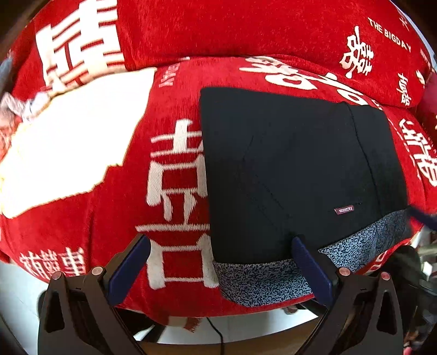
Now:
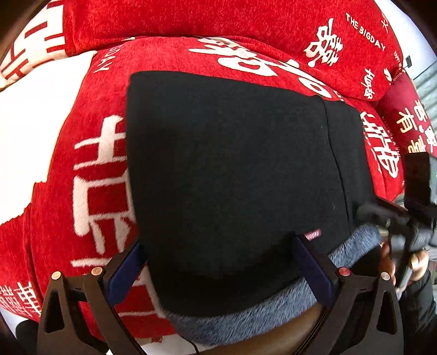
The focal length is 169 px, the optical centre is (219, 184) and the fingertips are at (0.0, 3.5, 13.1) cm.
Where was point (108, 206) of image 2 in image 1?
[180, 183]
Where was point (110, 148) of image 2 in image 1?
[183, 142]
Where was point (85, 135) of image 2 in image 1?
[160, 132]
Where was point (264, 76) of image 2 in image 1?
[306, 90]
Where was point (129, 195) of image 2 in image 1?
[199, 178]
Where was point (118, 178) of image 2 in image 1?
[190, 164]
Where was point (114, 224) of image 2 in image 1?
[184, 198]
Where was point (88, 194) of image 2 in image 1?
[163, 174]
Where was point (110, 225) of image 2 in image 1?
[180, 198]
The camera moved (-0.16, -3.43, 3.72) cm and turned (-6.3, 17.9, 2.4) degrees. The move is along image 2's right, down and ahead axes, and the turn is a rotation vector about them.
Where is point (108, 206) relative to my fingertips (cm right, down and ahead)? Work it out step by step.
Match in image 1: (180, 183)
Lens distortion: too large to triangulate
Depth ≈ 11.8 cm
Right of the camera ≈ -9.3 cm
Down from the camera ≈ 1.8 cm
From the fingertips = (right, down, depth) - fingertips = (-9.3, 1.8, 11.8) - (0.0, 3.5, 13.1) = (-9.3, -1.7, -1.3) cm
Is that point where the fingertips would close? no
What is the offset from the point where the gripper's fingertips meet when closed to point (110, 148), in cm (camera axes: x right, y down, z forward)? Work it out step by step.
Match in image 1: (183, 142)
Lens distortion: too large to triangulate
Depth ≈ 13.1 cm
Right of the camera ≈ -10.2 cm
Down from the camera ≈ -3.4 cm
From the fingertips = (right, down, depth) - fingertips = (-10.2, -3.4, 13.1) - (0.0, 3.5, 13.1) = (-10.2, -6.9, 0.0) cm
Is that point where the fingertips would close? no
